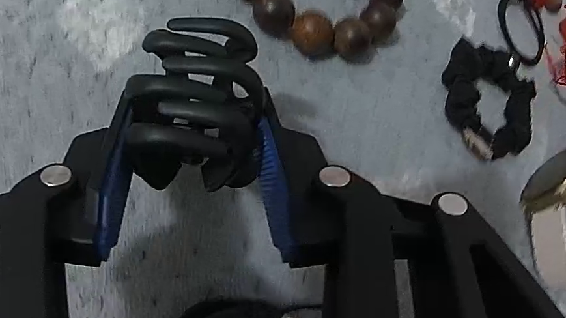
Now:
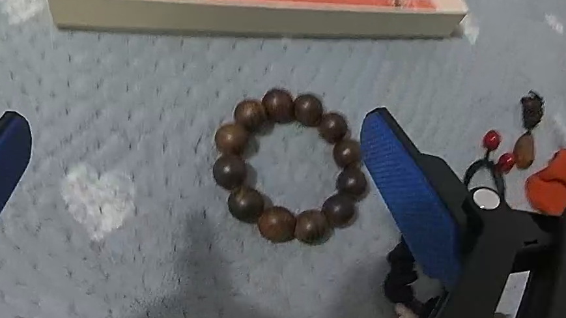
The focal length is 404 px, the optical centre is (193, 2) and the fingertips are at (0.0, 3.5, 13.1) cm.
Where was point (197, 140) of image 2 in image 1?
out of view
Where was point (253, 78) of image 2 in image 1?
out of view
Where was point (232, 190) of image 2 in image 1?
out of view
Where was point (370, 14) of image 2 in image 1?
out of view
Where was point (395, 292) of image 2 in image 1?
[457, 117]
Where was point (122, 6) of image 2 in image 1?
out of view
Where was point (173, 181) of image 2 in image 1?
out of view
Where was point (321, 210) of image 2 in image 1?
[360, 18]
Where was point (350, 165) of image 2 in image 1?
out of view
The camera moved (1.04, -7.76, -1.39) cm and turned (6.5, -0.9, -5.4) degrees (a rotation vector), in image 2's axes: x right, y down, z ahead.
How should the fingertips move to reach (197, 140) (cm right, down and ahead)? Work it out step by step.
In image 1: out of view, so can't triangulate
Depth by eye ≈ 22.2 cm
Right of the camera ≈ 0.2 cm
Down from the camera ≈ 7.9 cm
Offset = (right, down, depth) - fingertips = (0.2, 7.9, 22.2) - (0.0, 3.5, 13.1) = (0.2, 4.4, 9.1) cm
Would closing now pinch that exact spot? no
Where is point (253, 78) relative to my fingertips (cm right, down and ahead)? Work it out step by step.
In image 1: out of view, so can't triangulate
Depth by eye ≈ 25.7 cm
Right of the camera = (x - centre x) · depth / focal length = (253 - 193) · 25.7 / 404 = 3.8 cm
Down from the camera = (y - centre y) · depth / focal length = (78 - 2) · 25.7 / 404 = 4.8 cm
Offset = (right, down, depth) - fingertips = (3.8, 4.8, 25.7) - (0.0, 3.5, 13.1) = (3.8, 1.3, 12.6) cm
Would closing now pinch that exact spot? no
